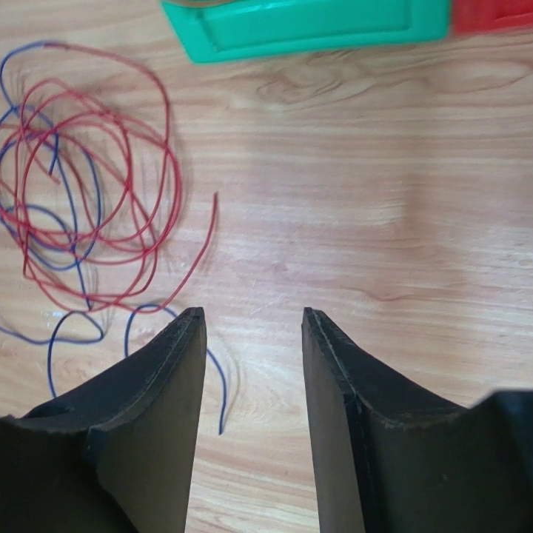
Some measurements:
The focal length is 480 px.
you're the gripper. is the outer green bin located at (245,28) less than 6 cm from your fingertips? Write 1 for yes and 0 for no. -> 0
